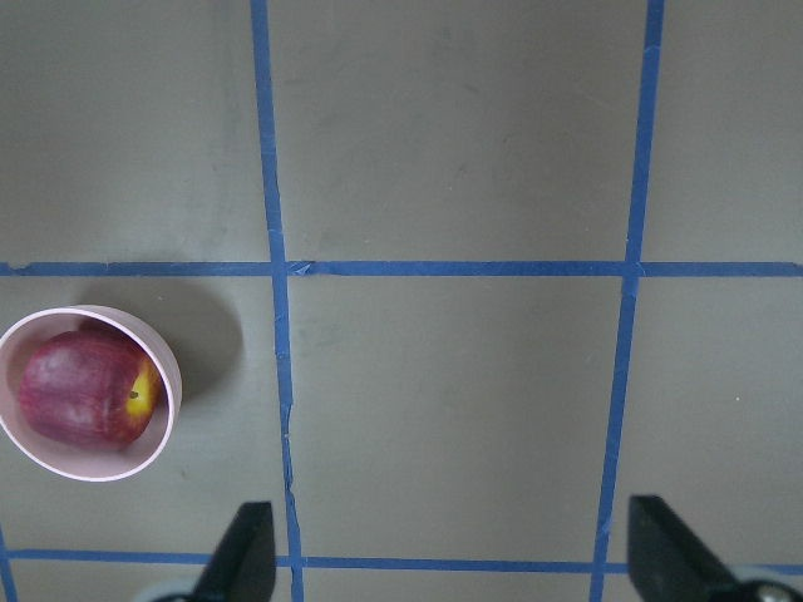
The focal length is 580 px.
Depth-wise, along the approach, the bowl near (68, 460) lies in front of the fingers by 0.219m.
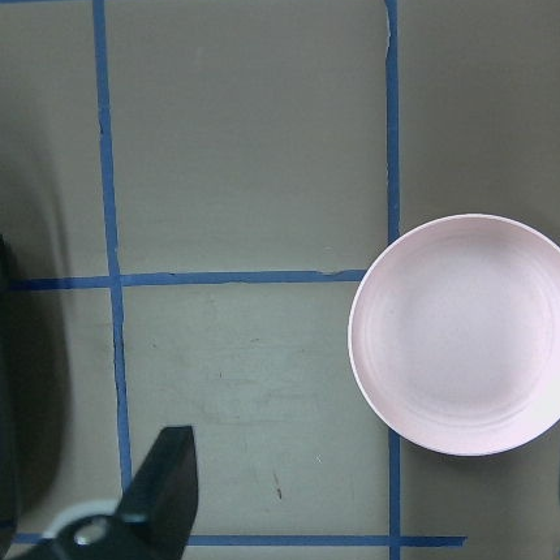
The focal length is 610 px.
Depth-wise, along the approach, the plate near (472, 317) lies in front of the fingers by 0.351m.
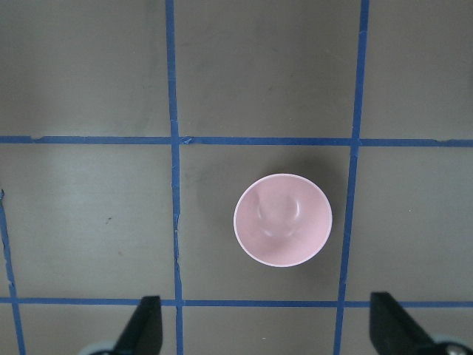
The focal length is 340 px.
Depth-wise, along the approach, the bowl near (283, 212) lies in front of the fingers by 0.305m.
